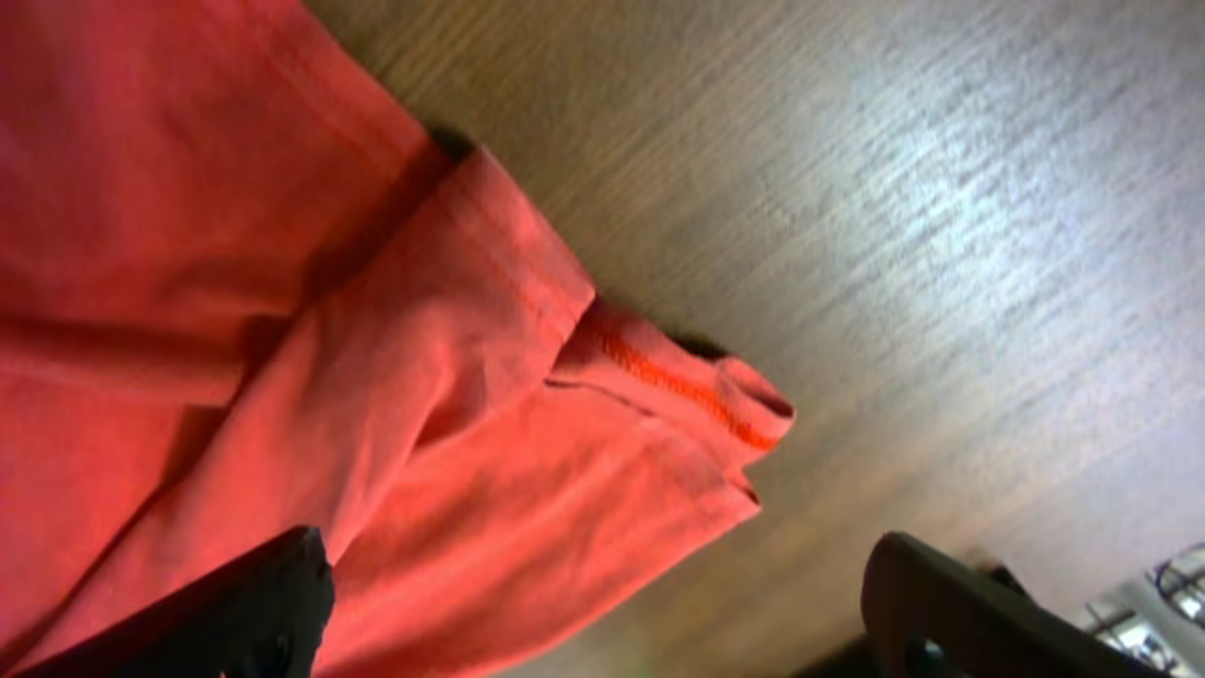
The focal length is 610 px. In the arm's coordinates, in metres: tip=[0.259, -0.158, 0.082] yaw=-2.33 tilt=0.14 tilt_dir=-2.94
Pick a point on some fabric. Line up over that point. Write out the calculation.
Fabric: at (315, 347)
Where the gripper would land: (563, 315)
Error right in the image ~ -0.069 m
Error up in the image ~ -0.010 m
Image right, in the arm's axes = (cos(yaw), sin(yaw)) = (cos(-2.33), sin(-2.33)) = (-0.688, -0.725)
Image up, in the arm's axes = (-sin(yaw), cos(yaw)) = (0.725, -0.688)
Move = error right * image right + error up * image up = -0.069 * (-0.688, -0.725) + (-0.010) * (0.725, -0.688) = (0.040, 0.057) m
Goal = tip + move = (0.259, -0.158) + (0.040, 0.057) = (0.299, -0.101) m
Distance to move = sqrt(0.040**2 + 0.057**2) = 0.070 m
Lined up before moving (within 0.02 m)? 0.070 >= 0.02, so no
